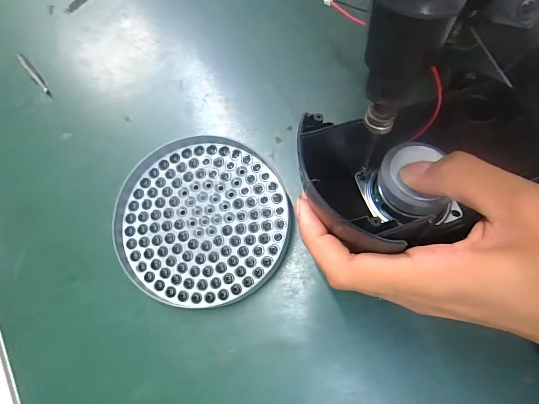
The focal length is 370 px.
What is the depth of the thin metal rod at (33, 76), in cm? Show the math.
Opposite edges: (17, 53), (50, 96)
Physical size ≈ 4.3 cm
Size in the image = √((50 - 17)² + (96 - 53)²) = 54 px
Distance from the camera = focal length · physical size / size in the image = 370 · 4.3 / 54 = 29.5 cm
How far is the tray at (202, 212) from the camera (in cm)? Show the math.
Opposite edges: (112, 222), (291, 222)
Physical size ≈ 12.2 cm
Size in the image = 291 - 112 = 179 px
Distance from the camera = focal length · physical size / size in the image = 370 · 12.2 / 179 = 25.2 cm
